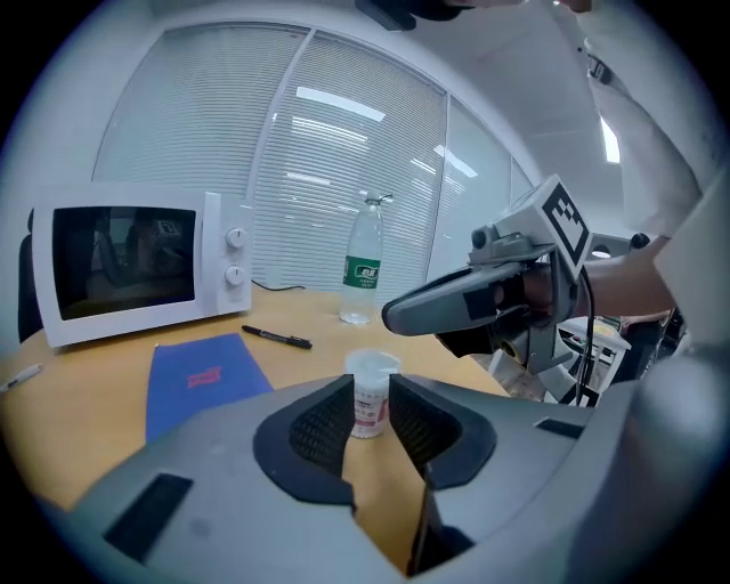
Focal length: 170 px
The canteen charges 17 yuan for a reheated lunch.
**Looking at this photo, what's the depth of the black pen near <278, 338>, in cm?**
28.6

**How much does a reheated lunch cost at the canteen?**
17 yuan

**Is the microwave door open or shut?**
Shut

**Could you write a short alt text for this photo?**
A gripper reaches toward a white cup on a wooden table with a microwave, a bottle and a blue booklet nearby.

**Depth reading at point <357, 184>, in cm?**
81.4

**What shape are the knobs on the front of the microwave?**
Round

